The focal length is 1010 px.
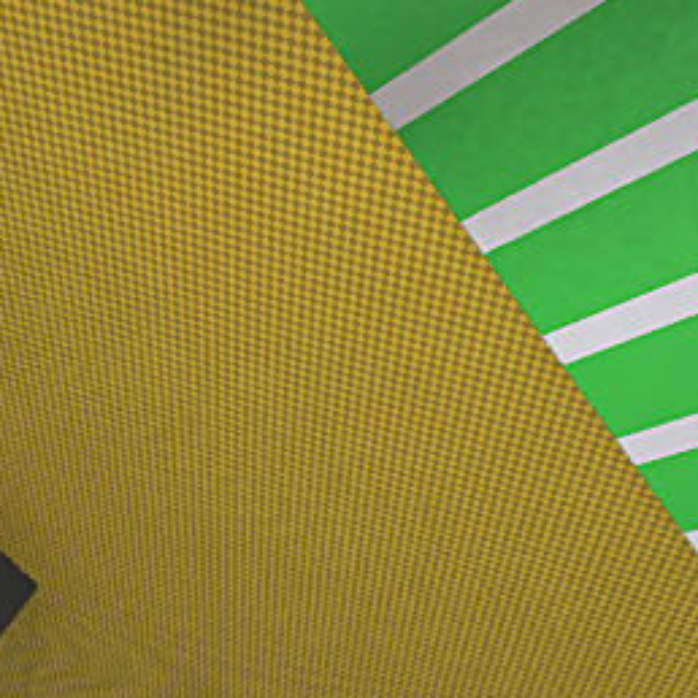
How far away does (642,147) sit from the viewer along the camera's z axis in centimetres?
33.1

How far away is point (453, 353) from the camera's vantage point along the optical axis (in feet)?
4.793

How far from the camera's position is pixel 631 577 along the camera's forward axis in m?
1.600

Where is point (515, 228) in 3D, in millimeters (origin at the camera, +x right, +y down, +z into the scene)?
(61, -44, 367)

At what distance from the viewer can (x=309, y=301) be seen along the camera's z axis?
1.502 metres

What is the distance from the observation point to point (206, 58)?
132.2cm

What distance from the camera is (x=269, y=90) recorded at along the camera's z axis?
51.81 inches

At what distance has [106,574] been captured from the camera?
7.098 ft

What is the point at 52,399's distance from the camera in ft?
6.119

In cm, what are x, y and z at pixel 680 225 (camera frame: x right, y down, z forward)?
(11.3, -4.2, 34.3)

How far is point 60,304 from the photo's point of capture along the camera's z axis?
1.704 metres
